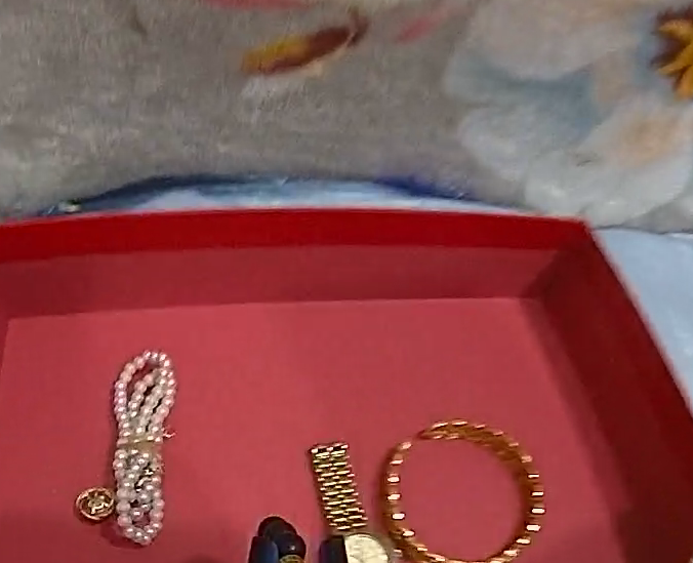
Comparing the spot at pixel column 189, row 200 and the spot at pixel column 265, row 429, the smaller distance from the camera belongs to the spot at pixel column 265, row 429.
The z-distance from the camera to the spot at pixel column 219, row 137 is 291 mm.
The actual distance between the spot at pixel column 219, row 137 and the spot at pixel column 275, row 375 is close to 126 mm.
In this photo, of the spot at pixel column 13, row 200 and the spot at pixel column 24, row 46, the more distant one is the spot at pixel column 13, row 200.
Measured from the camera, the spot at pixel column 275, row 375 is 227 mm away.
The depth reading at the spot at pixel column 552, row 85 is 286 mm.
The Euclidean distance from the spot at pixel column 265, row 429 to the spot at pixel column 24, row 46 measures 190 mm.
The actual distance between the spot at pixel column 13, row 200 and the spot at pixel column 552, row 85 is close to 273 mm.
